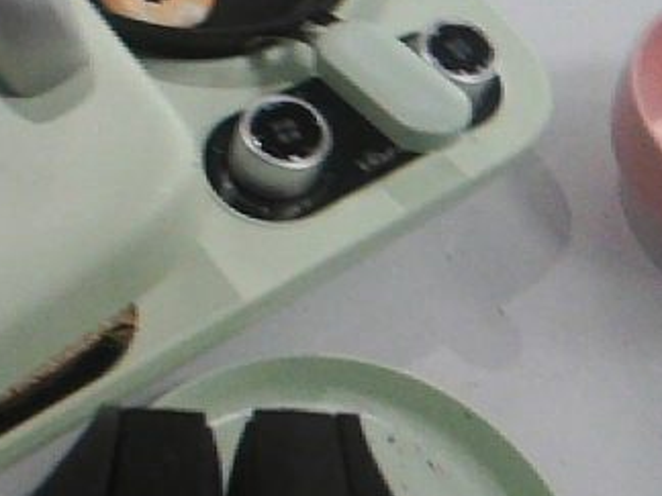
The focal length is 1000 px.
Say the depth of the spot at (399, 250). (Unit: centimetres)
43.2

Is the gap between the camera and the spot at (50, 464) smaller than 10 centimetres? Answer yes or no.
no

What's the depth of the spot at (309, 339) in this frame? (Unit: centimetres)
39.9

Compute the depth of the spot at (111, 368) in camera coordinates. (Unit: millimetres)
309

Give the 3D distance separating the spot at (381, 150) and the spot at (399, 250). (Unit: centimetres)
6.4

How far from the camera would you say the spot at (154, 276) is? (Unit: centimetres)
26.6

